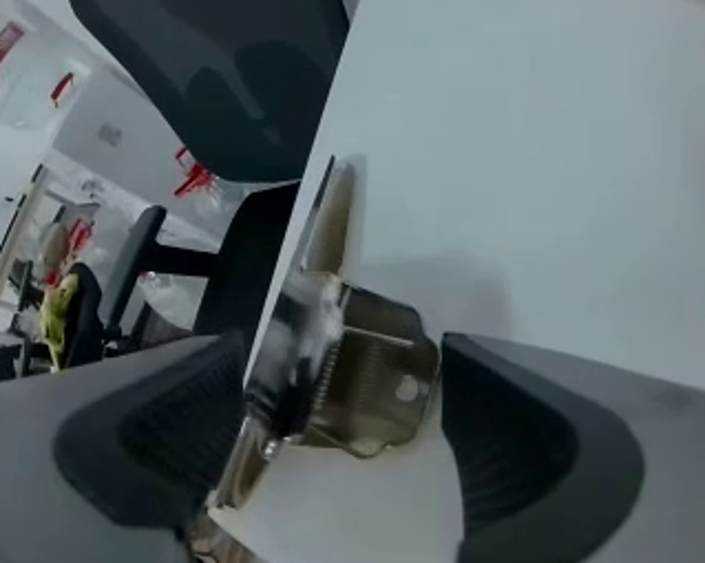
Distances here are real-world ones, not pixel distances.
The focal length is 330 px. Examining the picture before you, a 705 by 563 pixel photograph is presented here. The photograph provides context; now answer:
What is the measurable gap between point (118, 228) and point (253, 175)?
1.184 meters

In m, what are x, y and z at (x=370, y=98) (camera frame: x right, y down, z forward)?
(0.013, -0.117, 0.194)

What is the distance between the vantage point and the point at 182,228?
38.89 inches

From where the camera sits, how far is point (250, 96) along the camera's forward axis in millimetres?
471

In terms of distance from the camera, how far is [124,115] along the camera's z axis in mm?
789

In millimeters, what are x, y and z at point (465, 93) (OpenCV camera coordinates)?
(64, -99, 159)

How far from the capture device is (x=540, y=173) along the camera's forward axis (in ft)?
0.430

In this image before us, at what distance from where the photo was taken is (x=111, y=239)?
1410mm

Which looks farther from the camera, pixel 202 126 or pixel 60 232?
pixel 60 232

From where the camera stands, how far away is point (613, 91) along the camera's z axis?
11.6cm

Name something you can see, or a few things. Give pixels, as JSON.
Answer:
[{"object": "small metal spring clip", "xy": [361, 354]}, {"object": "white table", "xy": [622, 175]}]

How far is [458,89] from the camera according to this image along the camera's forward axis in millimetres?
161

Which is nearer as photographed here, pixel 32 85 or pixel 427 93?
pixel 427 93

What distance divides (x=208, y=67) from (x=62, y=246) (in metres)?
3.292

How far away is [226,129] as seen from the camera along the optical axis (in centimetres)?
55.8

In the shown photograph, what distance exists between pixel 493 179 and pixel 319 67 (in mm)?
364

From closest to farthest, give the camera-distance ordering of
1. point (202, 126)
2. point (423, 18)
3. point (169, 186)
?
point (423, 18) → point (202, 126) → point (169, 186)

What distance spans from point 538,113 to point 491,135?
0.99 inches
